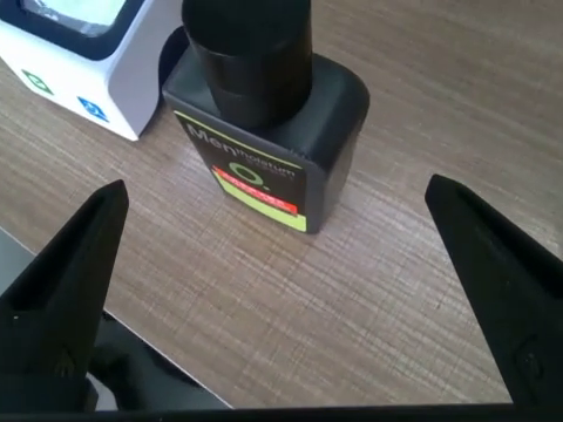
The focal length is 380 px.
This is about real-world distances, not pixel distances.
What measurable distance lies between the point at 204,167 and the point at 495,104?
0.155 m

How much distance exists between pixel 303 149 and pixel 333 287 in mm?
97

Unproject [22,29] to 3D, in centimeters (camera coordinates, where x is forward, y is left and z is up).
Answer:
(17.9, 13.0, 9.2)

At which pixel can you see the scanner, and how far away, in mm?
(77, 47), 176 mm

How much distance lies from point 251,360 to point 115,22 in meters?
0.179

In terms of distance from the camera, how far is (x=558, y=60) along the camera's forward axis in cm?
20.6

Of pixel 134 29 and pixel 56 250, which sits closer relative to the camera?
pixel 56 250

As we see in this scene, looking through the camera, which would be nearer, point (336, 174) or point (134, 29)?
point (336, 174)

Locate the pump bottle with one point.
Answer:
(264, 117)

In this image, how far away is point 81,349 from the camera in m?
0.082

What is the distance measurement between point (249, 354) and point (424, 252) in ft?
0.324

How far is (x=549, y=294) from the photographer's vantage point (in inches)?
3.23

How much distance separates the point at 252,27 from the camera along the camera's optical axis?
0.085 metres

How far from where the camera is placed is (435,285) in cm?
18.9

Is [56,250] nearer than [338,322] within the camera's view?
Yes

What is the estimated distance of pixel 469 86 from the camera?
0.682ft

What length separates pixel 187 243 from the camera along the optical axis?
0.661ft

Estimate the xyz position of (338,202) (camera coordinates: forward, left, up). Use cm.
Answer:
(20.2, -2.9, 0.5)

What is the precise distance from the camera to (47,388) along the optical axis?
0.058 m
